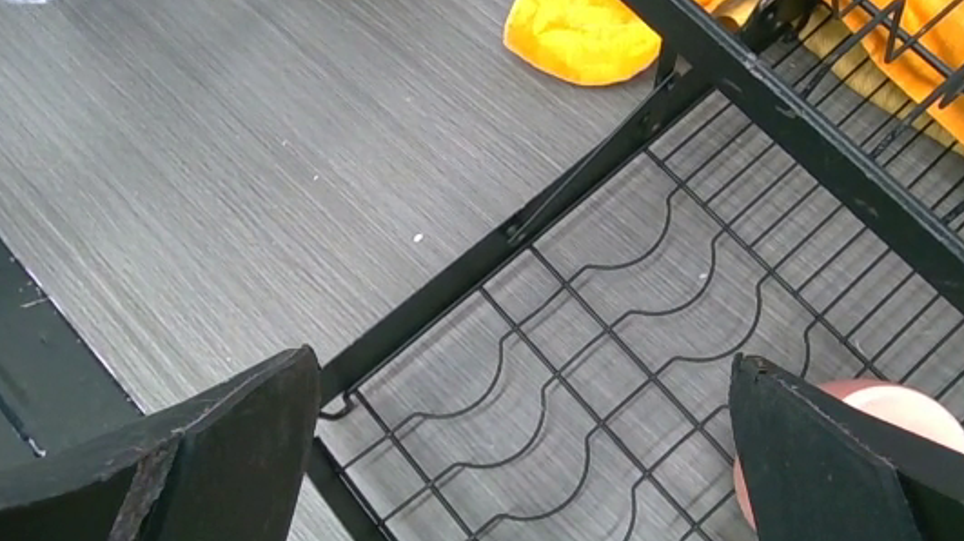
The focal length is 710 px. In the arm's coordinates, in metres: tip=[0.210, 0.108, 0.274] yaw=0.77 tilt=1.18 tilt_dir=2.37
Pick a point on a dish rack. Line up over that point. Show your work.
Dish rack: at (527, 449)
Spot straight below the gripper: (555, 455)
Error right in the image: about -0.015 m
Error up in the image: about 0.003 m
Image right, in the arm's axes = (cos(yaw), sin(yaw)) = (cos(0.77), sin(0.77)) = (0.718, 0.696)
Image up, in the arm's axes = (-sin(yaw), cos(yaw)) = (-0.696, 0.718)
Move = error right * image right + error up * image up = -0.015 * (0.718, 0.696) + 0.003 * (-0.696, 0.718) = (-0.013, -0.008) m
Target = tip + move = (0.210, 0.108) + (-0.013, -0.008) = (0.197, 0.100) m
Length of the move = sqrt((-0.013)^2 + (-0.008)^2) = 0.015 m
Already lined up (within 0.02 m)? 0.015 < 0.02, so yes
